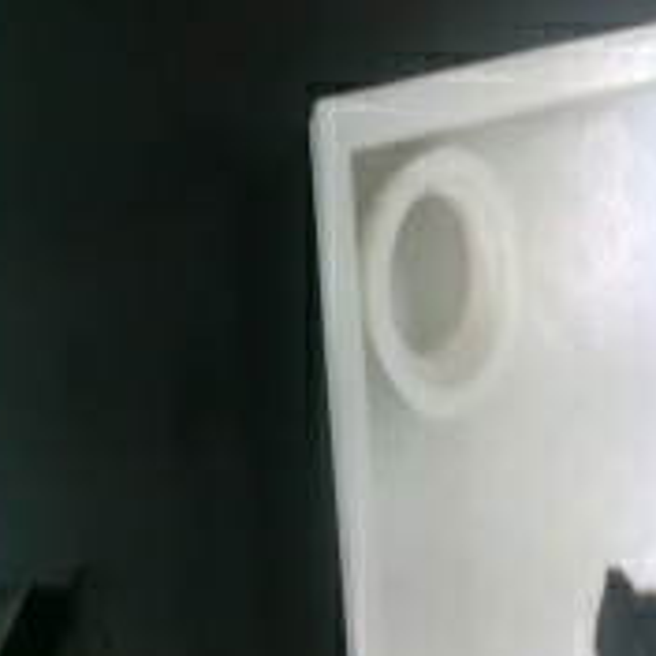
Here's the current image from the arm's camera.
[INFO] sensor-to-point (553, 434) distance: 0.159 m
[INFO] camera depth of point (121, 266): 0.150 m
[INFO] 3D distance between point (121, 266) and point (352, 490): 0.068 m
[INFO] point (370, 195) to point (501, 609) dist: 0.072 m
[INFO] depth reading for point (352, 490): 0.157 m
[INFO] camera-to-point (519, 452) distance: 0.159 m
